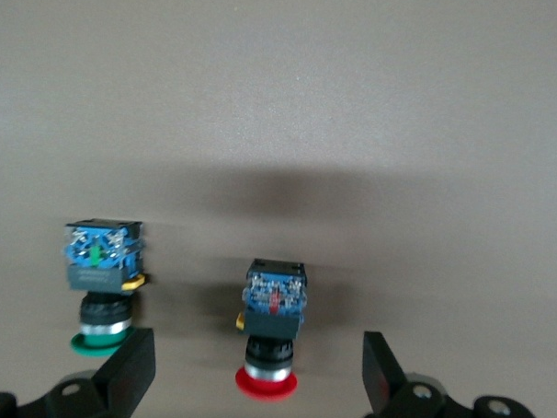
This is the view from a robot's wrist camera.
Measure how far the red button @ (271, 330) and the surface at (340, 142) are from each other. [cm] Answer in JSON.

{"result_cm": 11.8}

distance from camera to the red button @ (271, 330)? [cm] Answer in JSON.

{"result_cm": 20.3}

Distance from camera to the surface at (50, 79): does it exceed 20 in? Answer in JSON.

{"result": false}

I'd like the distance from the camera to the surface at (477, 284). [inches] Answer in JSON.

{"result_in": 8.8}

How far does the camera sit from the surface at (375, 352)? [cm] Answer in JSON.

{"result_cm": 12.6}

